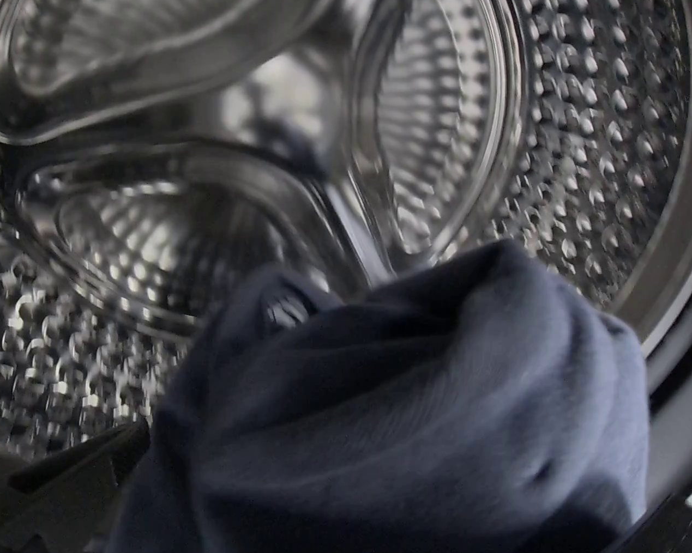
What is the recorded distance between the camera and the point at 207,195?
20.7cm

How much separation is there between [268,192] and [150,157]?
9.8 cm

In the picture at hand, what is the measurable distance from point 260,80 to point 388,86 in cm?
9.9

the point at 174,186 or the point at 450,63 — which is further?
the point at 450,63

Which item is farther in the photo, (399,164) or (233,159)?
(399,164)

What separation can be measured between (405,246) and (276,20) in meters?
0.247

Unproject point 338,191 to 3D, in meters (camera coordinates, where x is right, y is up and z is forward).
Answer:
(-0.005, 0.072, 0.235)

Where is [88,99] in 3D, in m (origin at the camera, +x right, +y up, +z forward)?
(-0.174, 0.133, 0.126)

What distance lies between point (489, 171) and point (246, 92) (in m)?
0.258

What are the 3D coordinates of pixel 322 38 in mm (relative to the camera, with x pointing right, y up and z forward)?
(-7, 160, 156)

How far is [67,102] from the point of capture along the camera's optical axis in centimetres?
12.0

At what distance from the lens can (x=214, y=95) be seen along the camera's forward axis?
15.8 cm

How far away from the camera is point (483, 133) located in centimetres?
27.8

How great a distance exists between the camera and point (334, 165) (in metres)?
0.219

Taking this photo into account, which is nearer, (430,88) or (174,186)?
(174,186)

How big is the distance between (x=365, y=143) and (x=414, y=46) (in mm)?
97

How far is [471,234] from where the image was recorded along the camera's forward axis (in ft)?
1.046

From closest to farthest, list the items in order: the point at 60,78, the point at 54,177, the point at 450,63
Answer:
the point at 60,78
the point at 54,177
the point at 450,63

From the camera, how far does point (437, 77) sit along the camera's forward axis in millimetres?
233

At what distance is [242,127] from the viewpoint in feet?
0.588

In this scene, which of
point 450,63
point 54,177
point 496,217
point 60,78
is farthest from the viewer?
point 496,217

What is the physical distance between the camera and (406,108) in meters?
0.226

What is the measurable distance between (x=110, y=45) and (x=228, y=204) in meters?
0.154
